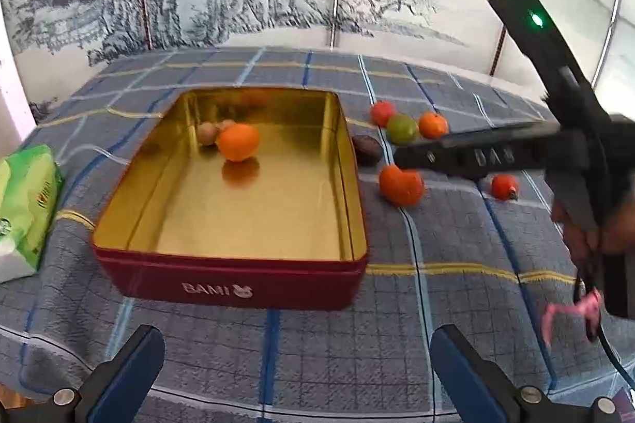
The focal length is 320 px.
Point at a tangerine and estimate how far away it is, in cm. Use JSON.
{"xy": [238, 142], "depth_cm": 28.7}
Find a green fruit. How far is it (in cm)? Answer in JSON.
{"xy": [402, 128], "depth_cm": 32.8}
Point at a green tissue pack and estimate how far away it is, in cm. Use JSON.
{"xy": [28, 174], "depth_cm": 21.5}
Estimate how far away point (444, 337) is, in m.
0.093
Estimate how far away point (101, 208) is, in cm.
24.3
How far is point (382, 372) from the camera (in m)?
0.177
